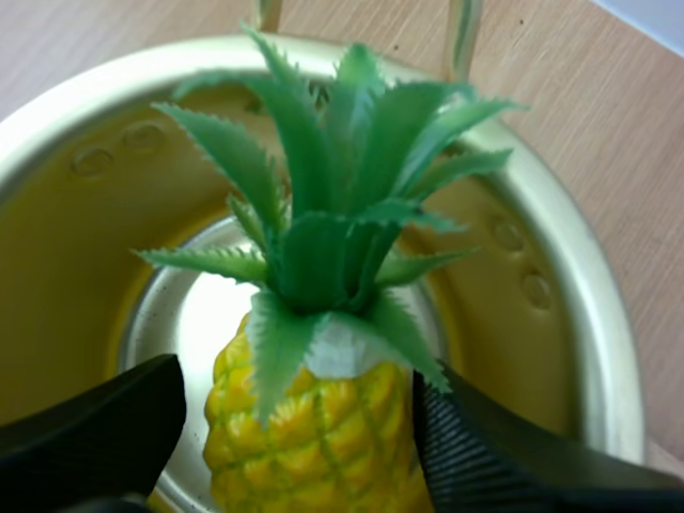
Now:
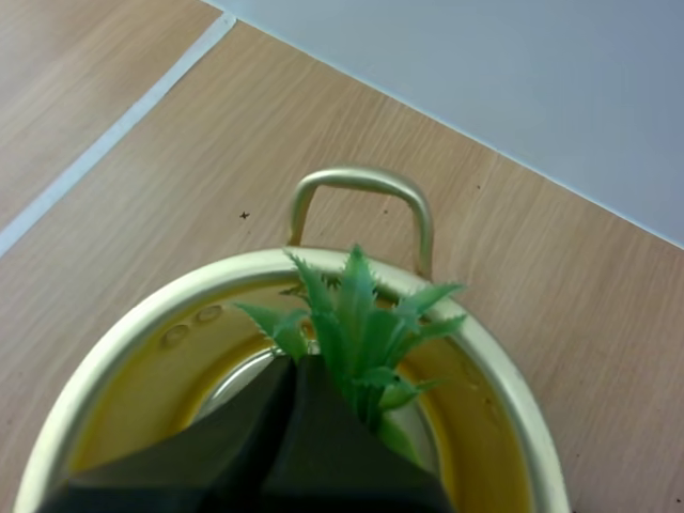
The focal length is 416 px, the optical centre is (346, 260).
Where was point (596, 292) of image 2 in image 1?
[659, 164]
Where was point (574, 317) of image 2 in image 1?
[626, 195]
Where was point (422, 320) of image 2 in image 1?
[451, 150]
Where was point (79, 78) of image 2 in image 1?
out of view
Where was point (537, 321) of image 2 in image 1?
[579, 197]
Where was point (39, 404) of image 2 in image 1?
out of view
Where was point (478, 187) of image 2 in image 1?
[520, 22]
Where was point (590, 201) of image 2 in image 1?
[669, 45]
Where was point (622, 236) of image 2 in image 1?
out of view
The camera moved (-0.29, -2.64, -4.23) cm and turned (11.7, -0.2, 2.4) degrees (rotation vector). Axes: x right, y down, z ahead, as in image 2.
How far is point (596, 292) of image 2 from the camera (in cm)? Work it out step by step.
Match in image 1: (659, 164)
Lens distortion: small
Corrected for the turn = (659, 164) rotated by (-11.7, 0.2, -2.4) degrees = (650, 238)
Parallax in x = 650 - 596 = 54 px
Pixels from centre = 650 - 346 = 304 px
Depth = (focal length · move right - pixels from centre · move ahead) / parallax = (416 · (-0.29) - 304 · (-4.23)) / 54 = (-120.64 - (-1285.92)) / 54 = 1165.28 / 54 = 21.6 cm
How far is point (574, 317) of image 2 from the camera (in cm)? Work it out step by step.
Match in image 1: (626, 195)
Lens distortion: small
Corrected for the turn = (626, 195) rotated by (-11.7, 0.2, -2.4) degrees = (623, 269)
Parallax in x = 623 - 574 = 49 px
Pixels from centre = 623 - 346 = 277 px
Depth = (focal length · move right - pixels from centre · move ahead) / parallax = (416 · (-0.29) - 277 · (-4.23)) / 49 = (-120.64 - (-1171.71)) / 49 = 1051.07 / 49 = 21.5 cm
